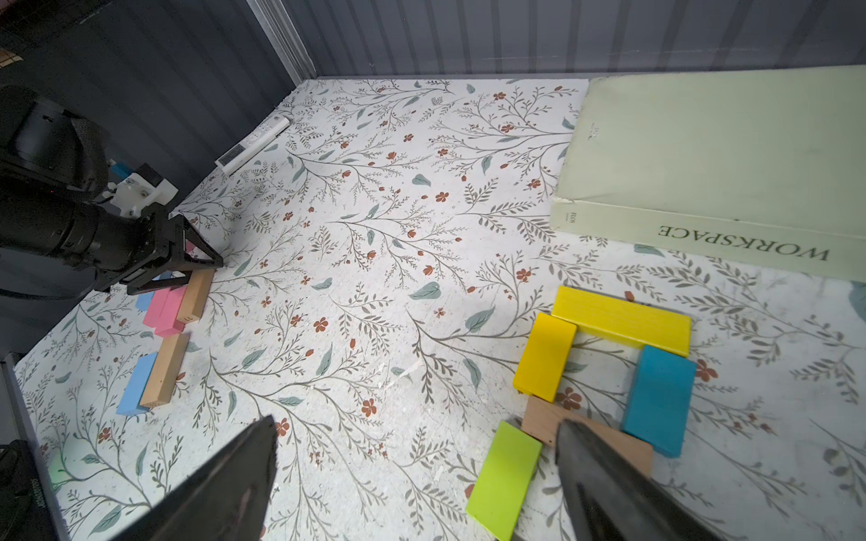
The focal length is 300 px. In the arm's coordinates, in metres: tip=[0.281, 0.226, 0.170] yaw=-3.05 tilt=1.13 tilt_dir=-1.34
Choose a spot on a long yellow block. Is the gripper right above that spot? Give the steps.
Long yellow block: at (624, 323)
Spot straight below the gripper: (479, 479)
Error right in the image ≈ 0.120 m
Error up in the image ≈ 0.092 m
Image right, in the arm's axes = (cos(yaw), sin(yaw)) = (cos(-3.05), sin(-3.05)) = (-0.996, -0.091)
Image up, in the arm's axes = (-sin(yaw), cos(yaw)) = (0.091, -0.996)
Move = error right × image right + error up × image up = 0.120 × (-0.996, -0.091) + 0.092 × (0.091, -0.996) = (-0.111, -0.103) m
Target = tip + move = (0.281, 0.226) + (-0.111, -0.103) = (0.170, 0.123) m
Length of the move = √((-0.111)² + (-0.103)²) = 0.151 m
Lined up (within 0.02 m)? 0.151 ≥ 0.02, so no
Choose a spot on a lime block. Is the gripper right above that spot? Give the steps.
Lime block: at (505, 478)
Spot straight below the gripper: (479, 479)
Error right in the image ≈ 0.018 m
Error up in the image ≈ 0.001 m
Image right, in the arm's axes = (cos(yaw), sin(yaw)) = (cos(-3.05), sin(-3.05)) = (-0.996, -0.091)
Image up, in the arm's axes = (-sin(yaw), cos(yaw)) = (0.091, -0.996)
Move = error right × image right + error up × image up = 0.018 × (-0.996, -0.091) + 0.001 × (0.091, -0.996) = (-0.018, -0.003) m
Target = tip + move = (0.281, 0.226) + (-0.018, -0.003) = (0.263, 0.223) m
Length of the move = √((-0.018)² + (-0.003)²) = 0.018 m
Lined up (within 0.02 m)? 0.018 < 0.02, so yes
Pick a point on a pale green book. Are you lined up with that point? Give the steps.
Pale green book: at (702, 154)
Spot straight below the gripper: (479, 479)
Error right in the image ≈ 0.214 m
Error up in the image ≈ 0.210 m
Image right, in the arm's axes = (cos(yaw), sin(yaw)) = (cos(-3.05), sin(-3.05)) = (-0.996, -0.091)
Image up, in the arm's axes = (-sin(yaw), cos(yaw)) = (0.091, -0.996)
Move = error right × image right + error up × image up = 0.214 × (-0.996, -0.091) + 0.210 × (0.091, -0.996) = (-0.194, -0.229) m
Target = tip + move = (0.281, 0.226) + (-0.194, -0.229) = (0.087, -0.003) m
Length of the move = √((-0.194)² + (-0.229)²) = 0.300 m
Lined up (within 0.02 m)? 0.300 ≥ 0.02, so no
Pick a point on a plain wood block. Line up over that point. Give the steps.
Plain wood block: at (539, 419)
Spot straight below the gripper: (479, 479)
Error right in the image ≈ 0.046 m
Error up in the image ≈ 0.033 m
Image right, in the arm's axes = (cos(yaw), sin(yaw)) = (cos(-3.05), sin(-3.05)) = (-0.996, -0.091)
Image up, in the arm's axes = (-sin(yaw), cos(yaw)) = (0.091, -0.996)
Move = error right × image right + error up × image up = 0.046 × (-0.996, -0.091) + 0.033 × (0.091, -0.996) = (-0.043, -0.037) m
Target = tip + move = (0.281, 0.226) + (-0.043, -0.037) = (0.238, 0.189) m
Length of the move = √((-0.043)² + (-0.037)²) = 0.057 m
Lined up already (within 0.02 m)? 0.057 ≥ 0.02, so no
